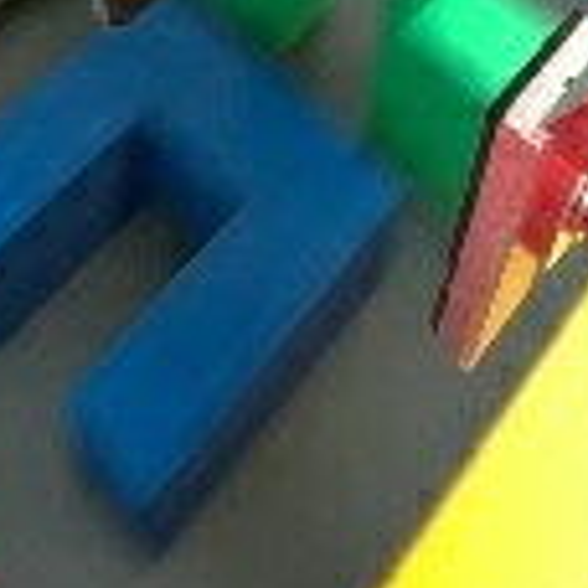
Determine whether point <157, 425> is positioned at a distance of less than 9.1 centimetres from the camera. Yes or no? No.
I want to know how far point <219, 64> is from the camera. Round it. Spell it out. Twenty-five centimetres.
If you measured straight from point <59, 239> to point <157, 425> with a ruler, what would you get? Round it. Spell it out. Six centimetres.
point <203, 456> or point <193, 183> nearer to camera Point <203, 456>.
